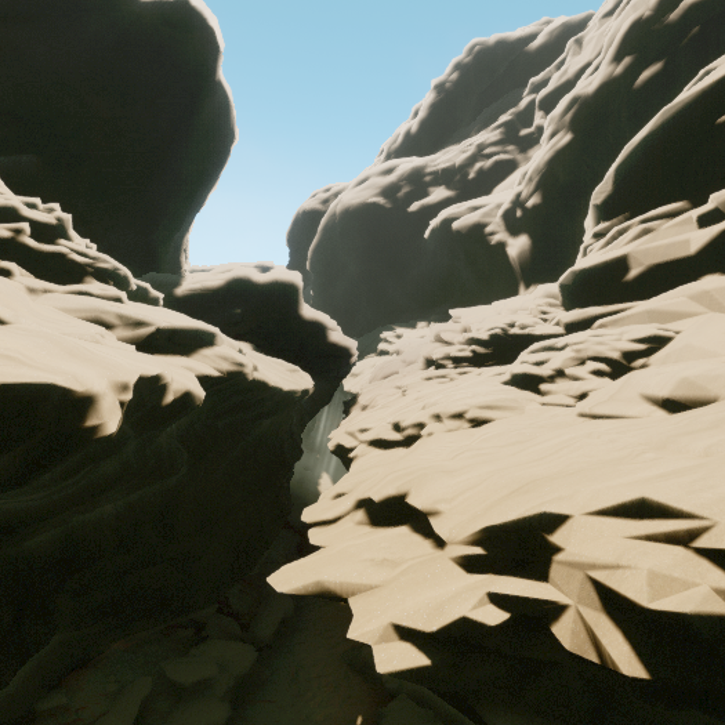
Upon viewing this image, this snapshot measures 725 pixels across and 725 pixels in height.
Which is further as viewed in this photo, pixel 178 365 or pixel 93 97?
pixel 93 97

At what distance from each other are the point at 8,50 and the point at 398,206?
44.9m

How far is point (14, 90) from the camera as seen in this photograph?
2785 centimetres

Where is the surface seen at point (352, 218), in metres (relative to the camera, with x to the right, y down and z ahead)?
(-1.61, -22.34, 67.31)

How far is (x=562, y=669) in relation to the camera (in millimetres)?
4175

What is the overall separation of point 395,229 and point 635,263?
48.0 meters

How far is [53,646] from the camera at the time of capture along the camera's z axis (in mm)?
13955

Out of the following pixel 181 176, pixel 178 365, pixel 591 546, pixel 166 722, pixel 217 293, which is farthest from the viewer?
pixel 181 176

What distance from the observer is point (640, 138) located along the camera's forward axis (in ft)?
58.5

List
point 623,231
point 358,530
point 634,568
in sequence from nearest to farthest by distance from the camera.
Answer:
point 634,568 → point 358,530 → point 623,231

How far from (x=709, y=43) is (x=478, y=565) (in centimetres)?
3740

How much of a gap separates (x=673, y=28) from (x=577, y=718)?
41146 mm

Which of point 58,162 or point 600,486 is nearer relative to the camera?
point 600,486

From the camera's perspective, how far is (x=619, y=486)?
4777mm

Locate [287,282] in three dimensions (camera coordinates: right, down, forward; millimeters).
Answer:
(-4118, -4436, 23832)

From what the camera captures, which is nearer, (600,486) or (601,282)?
(600,486)

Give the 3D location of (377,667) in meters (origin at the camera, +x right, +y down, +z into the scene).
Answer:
(0.13, 2.75, 4.14)

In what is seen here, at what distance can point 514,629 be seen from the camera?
14.8ft

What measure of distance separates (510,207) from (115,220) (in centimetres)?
3450

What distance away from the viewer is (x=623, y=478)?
5.31 metres

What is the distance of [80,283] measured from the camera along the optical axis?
37.5 feet

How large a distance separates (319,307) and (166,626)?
210ft

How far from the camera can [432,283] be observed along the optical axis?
5164 centimetres
